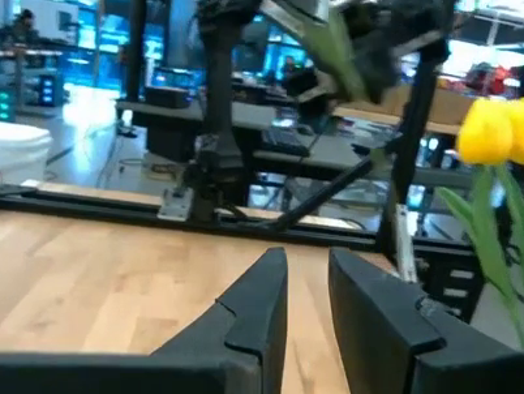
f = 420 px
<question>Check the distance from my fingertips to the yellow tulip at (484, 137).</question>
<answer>About 8.8 inches.</answer>
